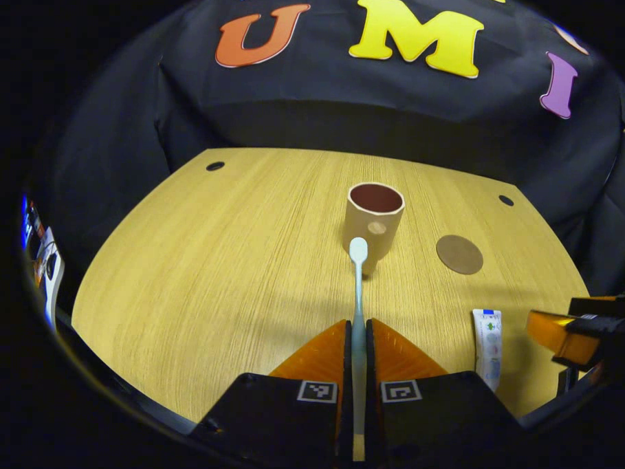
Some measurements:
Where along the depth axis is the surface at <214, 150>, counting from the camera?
62.4 centimeters

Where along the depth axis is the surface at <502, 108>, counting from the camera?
31.3 centimeters

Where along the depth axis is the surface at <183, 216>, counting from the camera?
39.0 centimeters

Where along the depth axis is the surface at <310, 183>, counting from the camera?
45.8 centimeters

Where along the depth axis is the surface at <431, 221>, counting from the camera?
36.0 centimeters

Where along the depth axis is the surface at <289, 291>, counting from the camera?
27.2 centimeters

